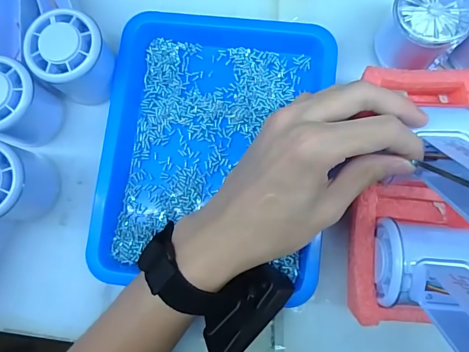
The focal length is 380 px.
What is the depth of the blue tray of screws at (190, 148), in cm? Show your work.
Opposite edges: (323, 29), (287, 308)
Physical span ≈ 22.7 cm
Span in the image = sqrt((323 - 287)^2 + (308 - 29)^2) = 281 px
Distance from the camera = focal length * physical span / span in the image = 380 * 22.7 / 281 = 30.7 cm
